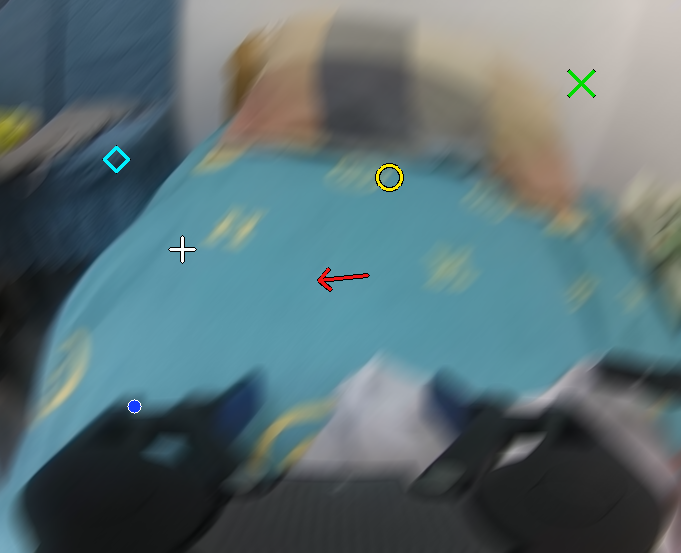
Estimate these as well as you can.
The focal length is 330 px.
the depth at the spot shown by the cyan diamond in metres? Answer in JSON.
{"result_m": 0.42}
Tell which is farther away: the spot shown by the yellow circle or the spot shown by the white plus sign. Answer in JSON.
{"result": "spot shown by the yellow circle"}
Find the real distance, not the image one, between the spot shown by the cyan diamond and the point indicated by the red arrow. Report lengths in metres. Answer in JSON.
{"result_m": 0.45}
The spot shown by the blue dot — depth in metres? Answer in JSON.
{"result_m": 0.08}
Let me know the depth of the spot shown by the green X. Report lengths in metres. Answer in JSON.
{"result_m": 0.63}
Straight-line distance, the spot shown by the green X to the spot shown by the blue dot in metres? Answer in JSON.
{"result_m": 1.08}
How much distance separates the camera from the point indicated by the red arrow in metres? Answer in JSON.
{"result_m": 0.20}
